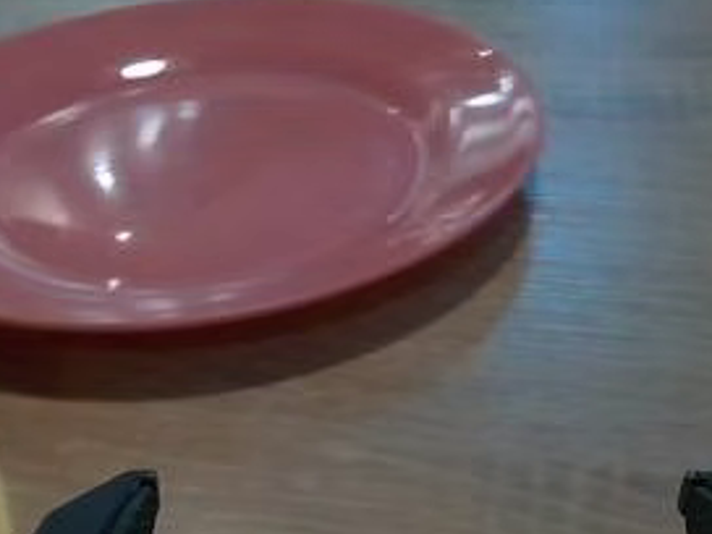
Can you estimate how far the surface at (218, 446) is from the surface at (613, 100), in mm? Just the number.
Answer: 187
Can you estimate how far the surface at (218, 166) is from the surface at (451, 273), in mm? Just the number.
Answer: 84
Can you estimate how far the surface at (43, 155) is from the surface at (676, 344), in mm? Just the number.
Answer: 192
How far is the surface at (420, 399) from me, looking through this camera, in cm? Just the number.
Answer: 22.2
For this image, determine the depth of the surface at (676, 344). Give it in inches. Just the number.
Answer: 9.2
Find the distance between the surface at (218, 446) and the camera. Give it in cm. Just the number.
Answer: 21.3
